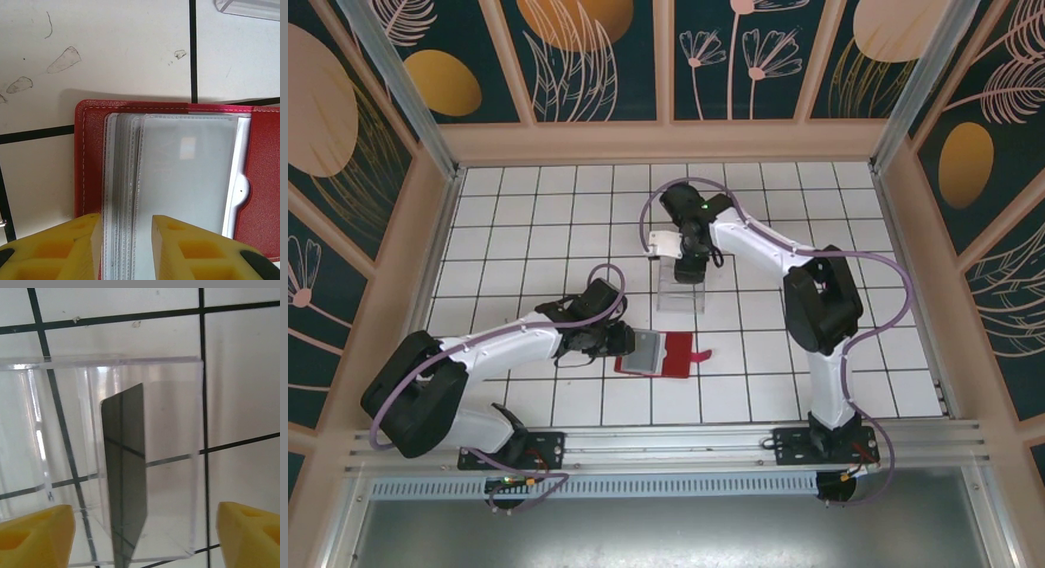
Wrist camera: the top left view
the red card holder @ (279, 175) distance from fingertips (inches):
4.3
